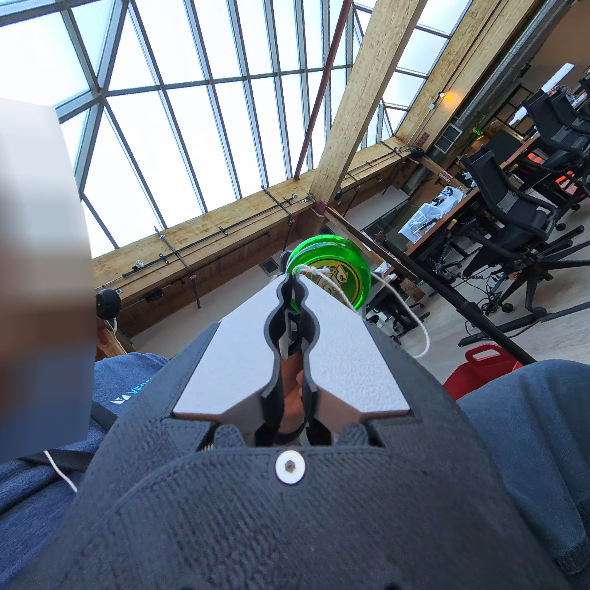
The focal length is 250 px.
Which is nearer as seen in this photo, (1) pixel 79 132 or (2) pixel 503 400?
(2) pixel 503 400

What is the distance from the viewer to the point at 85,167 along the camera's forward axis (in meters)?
3.41

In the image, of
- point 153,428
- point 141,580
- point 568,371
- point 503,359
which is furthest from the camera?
point 503,359

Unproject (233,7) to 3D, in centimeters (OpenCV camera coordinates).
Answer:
(-96.8, -449.9, 387.0)

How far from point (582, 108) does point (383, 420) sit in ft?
19.59

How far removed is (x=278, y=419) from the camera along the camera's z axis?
6.26 inches

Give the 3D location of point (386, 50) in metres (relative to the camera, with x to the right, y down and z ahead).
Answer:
(1.247, -3.345, 3.387)

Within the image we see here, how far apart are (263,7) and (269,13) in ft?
0.49

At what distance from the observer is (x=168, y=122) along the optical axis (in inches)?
157.66

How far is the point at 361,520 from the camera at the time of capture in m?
0.04

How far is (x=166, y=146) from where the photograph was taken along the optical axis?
4107 mm

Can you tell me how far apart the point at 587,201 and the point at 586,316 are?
84.35 inches

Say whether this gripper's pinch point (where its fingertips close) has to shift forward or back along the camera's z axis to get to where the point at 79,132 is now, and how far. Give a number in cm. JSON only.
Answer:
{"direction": "forward", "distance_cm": 315.9}

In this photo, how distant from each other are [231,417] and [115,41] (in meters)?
5.03

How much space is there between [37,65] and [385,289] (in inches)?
186.23

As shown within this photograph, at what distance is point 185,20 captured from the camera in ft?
11.94

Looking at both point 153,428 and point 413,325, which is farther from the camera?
point 413,325

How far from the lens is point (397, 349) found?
0.08 meters

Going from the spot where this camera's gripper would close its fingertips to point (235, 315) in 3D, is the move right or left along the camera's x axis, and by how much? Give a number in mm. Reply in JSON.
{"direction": "left", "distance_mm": 22}

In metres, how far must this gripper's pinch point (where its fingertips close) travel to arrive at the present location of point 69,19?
4.55

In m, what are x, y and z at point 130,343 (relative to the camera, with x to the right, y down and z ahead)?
(-2.923, 0.853, 4.389)

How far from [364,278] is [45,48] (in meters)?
4.52

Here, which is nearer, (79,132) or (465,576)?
(465,576)

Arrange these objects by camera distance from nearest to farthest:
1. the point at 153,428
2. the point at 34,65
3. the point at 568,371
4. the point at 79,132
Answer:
the point at 153,428 < the point at 568,371 < the point at 34,65 < the point at 79,132

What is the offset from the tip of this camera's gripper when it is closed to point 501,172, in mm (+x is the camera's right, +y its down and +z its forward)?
(1349, -786, 1463)

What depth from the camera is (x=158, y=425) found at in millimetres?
61

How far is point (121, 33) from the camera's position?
10.457ft
